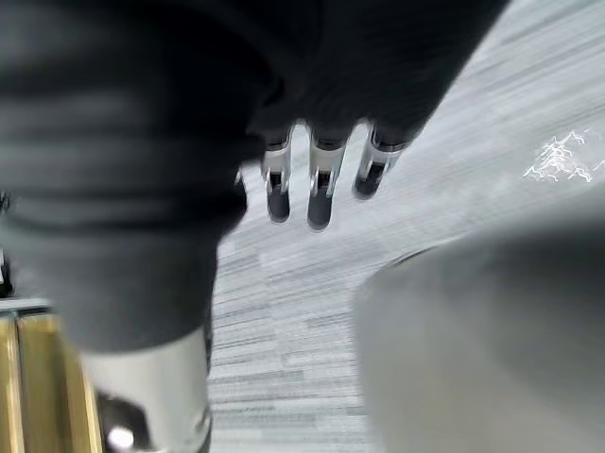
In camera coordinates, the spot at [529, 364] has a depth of 7.7 inches.
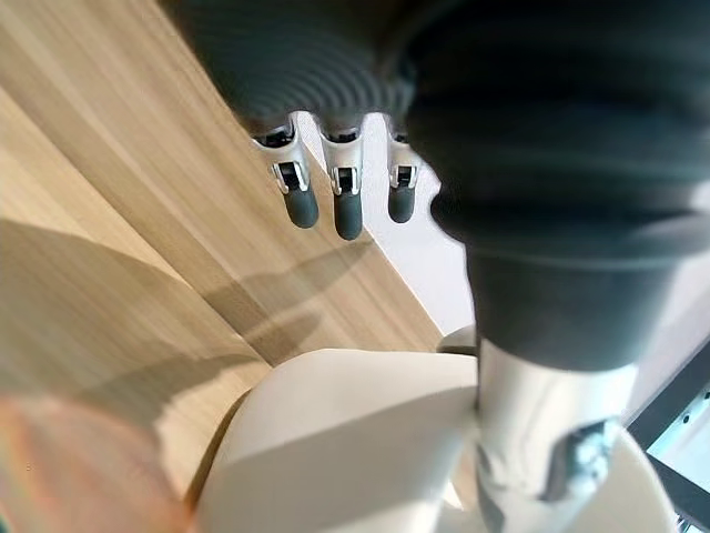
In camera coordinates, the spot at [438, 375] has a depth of 3.6 inches.
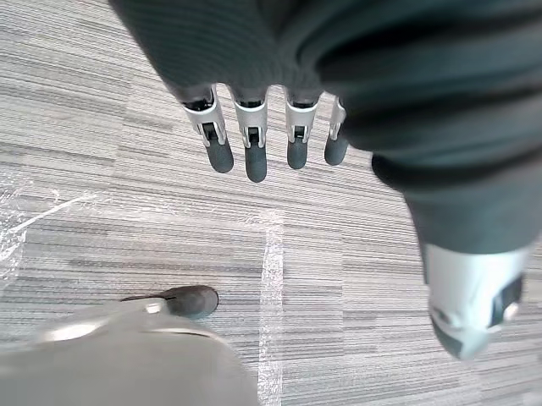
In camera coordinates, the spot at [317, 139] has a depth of 26.7 inches.
